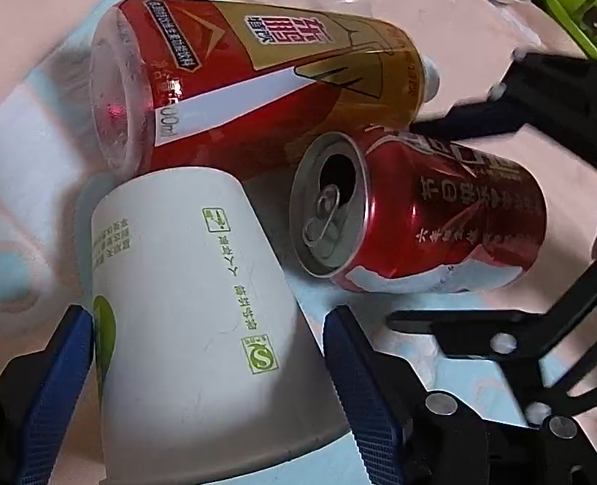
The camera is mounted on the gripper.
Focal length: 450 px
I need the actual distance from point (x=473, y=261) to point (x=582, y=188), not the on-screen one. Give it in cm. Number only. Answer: 29.4
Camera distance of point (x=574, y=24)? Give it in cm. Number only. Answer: 48.7
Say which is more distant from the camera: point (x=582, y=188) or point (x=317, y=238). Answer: point (x=582, y=188)
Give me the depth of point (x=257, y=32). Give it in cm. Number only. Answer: 14.6
